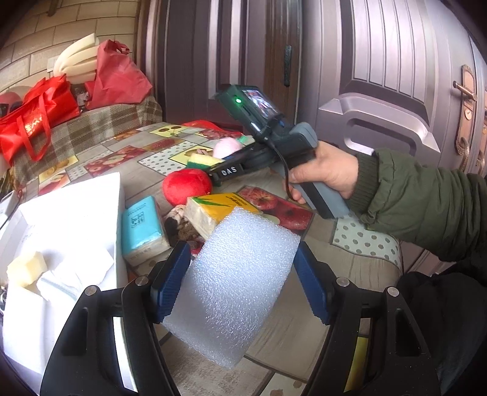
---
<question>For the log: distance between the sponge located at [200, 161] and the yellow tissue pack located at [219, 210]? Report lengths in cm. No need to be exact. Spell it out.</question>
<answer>Twelve centimetres.</answer>
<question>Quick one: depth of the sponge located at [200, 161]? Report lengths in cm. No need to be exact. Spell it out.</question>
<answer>Twenty-seven centimetres.</answer>
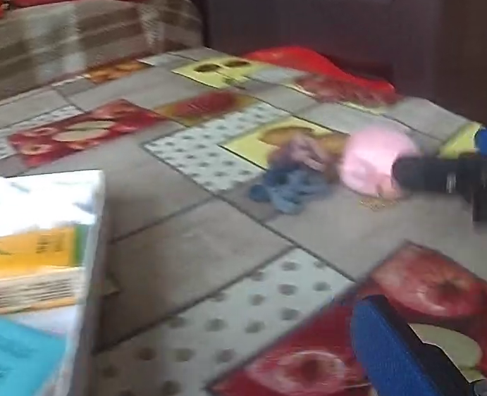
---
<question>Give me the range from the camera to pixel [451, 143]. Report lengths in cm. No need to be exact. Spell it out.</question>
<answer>Thirty-eight centimetres.</answer>
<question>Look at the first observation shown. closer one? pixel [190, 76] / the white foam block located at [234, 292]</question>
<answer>The white foam block located at [234, 292].</answer>
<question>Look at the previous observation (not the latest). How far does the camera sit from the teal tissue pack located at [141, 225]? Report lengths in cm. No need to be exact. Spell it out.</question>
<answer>Seventeen centimetres.</answer>
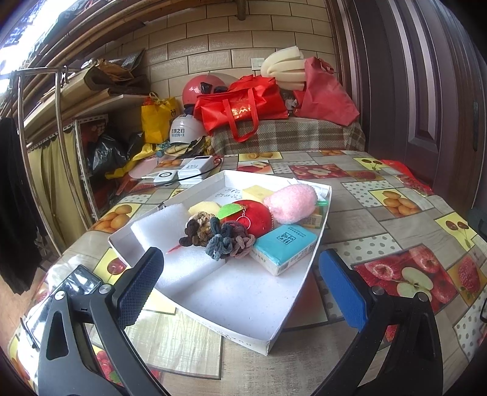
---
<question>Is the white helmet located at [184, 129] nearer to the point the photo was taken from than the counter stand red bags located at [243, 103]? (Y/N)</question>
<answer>N.</answer>
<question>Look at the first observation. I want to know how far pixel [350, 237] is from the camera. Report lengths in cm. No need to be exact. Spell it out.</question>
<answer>Twenty-one centimetres.</answer>
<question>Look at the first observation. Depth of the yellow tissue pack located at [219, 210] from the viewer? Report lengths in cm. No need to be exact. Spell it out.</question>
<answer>Eighteen centimetres.</answer>
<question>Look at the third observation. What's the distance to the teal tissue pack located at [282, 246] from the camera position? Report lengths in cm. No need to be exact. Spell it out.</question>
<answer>Twenty-one centimetres.</answer>
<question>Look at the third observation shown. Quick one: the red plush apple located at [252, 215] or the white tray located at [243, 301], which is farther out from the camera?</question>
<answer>The red plush apple.</answer>
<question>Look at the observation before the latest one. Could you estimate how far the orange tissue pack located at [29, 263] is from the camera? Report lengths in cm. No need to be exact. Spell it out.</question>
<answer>Twenty-one centimetres.</answer>
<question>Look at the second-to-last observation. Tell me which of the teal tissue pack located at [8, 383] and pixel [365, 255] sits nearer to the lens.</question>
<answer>The teal tissue pack located at [8, 383].</answer>
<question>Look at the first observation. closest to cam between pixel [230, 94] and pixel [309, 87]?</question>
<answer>Pixel [230, 94].</answer>
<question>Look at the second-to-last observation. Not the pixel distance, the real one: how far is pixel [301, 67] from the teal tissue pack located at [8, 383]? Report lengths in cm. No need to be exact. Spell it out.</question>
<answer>Eighty-two centimetres.</answer>
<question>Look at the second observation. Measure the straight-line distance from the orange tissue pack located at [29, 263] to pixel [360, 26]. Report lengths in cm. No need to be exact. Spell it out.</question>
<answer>Seventy-seven centimetres.</answer>
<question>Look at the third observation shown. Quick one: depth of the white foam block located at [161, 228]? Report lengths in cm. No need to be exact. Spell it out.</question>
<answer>Twenty-two centimetres.</answer>
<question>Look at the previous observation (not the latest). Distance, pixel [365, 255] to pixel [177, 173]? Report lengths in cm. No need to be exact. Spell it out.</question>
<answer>Eighteen centimetres.</answer>
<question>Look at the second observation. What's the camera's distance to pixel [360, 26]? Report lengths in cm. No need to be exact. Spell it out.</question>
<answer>Seventy-nine centimetres.</answer>
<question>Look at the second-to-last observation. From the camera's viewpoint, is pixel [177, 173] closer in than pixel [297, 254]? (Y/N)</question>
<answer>N.</answer>
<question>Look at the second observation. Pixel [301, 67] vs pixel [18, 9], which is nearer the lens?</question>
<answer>Pixel [18, 9].</answer>
